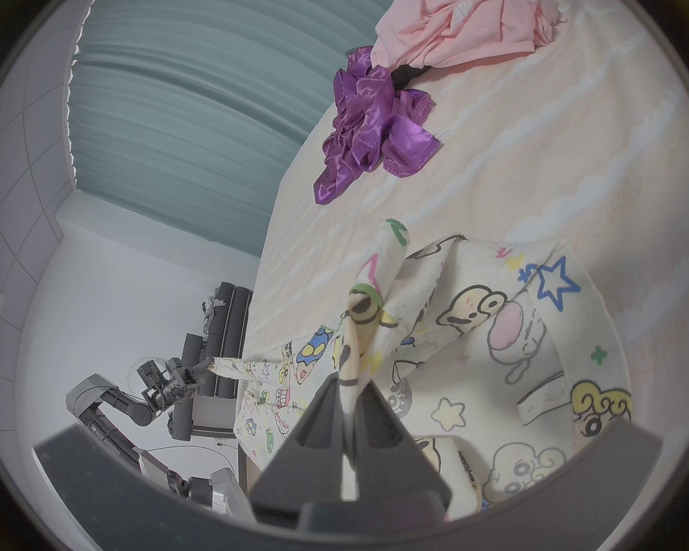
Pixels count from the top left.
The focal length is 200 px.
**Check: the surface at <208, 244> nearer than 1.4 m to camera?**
No

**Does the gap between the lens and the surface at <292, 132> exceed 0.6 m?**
Yes

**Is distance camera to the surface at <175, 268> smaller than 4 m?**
Yes

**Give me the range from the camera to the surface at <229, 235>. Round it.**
2.0 m

